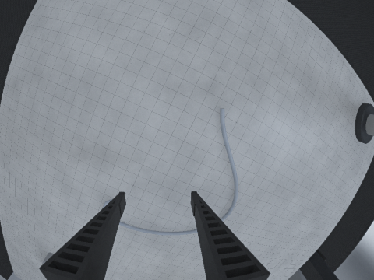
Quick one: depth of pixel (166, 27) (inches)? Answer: 7.9in.
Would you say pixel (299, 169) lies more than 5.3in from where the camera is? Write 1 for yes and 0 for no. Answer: 1
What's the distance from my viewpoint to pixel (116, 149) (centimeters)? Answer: 23.3cm.
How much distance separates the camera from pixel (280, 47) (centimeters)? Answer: 22.3cm.
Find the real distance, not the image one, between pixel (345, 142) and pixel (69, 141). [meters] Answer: 0.509m.
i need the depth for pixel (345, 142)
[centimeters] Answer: 27.9cm.
